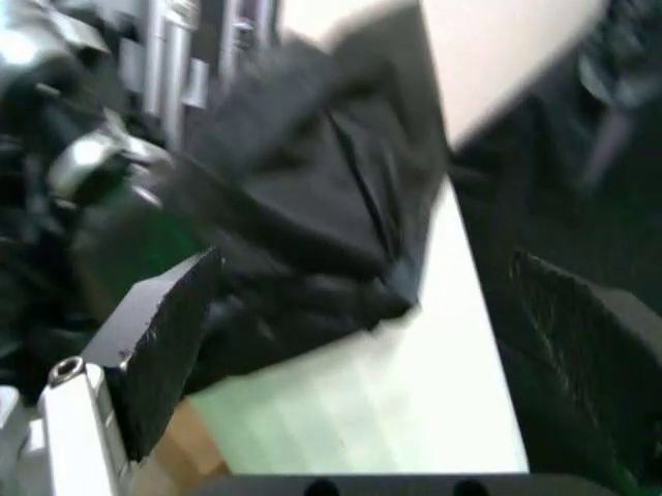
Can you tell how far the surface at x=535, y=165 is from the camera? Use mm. 318
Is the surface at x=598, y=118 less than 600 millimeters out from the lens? Yes.
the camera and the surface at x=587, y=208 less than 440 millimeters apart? Yes.
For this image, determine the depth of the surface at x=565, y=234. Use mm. 297
